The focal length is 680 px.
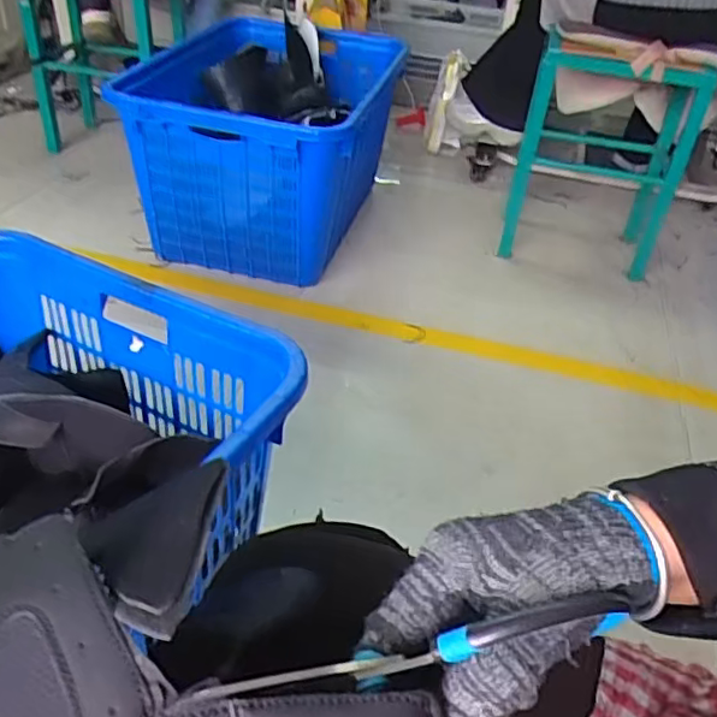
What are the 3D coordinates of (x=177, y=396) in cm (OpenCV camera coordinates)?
(-23.0, 4.8, 86.2)

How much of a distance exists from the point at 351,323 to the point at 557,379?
43.2cm

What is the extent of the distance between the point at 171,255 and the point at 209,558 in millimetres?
1001

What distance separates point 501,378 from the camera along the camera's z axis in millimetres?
1326

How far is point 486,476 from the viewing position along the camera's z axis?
115.3 centimetres

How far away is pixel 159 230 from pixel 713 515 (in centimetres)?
140.5

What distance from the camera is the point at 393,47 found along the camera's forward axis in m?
1.881

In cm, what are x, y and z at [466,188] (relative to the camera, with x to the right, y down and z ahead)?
(32.4, -51.3, 204.9)

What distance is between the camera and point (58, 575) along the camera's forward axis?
252 millimetres

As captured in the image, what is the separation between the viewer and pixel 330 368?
4.219 feet

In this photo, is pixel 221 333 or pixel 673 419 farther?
pixel 673 419

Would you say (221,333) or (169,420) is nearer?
(221,333)

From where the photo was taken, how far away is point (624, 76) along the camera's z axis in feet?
4.868

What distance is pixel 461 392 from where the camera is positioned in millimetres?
1280

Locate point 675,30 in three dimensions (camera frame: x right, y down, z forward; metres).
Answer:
(0.655, -0.678, 1.410)

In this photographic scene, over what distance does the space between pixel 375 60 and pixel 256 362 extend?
145.5 centimetres

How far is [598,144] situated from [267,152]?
1.002 m

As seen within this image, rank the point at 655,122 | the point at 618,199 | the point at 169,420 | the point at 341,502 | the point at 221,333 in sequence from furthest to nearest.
1. the point at 618,199
2. the point at 655,122
3. the point at 341,502
4. the point at 169,420
5. the point at 221,333

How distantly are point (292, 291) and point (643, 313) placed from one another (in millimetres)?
822

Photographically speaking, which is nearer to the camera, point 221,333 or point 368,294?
point 221,333

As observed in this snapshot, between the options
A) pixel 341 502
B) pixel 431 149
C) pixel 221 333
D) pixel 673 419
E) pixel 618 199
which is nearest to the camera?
pixel 221 333

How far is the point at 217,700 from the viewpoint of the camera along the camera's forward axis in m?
0.236

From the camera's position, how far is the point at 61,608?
0.244 m
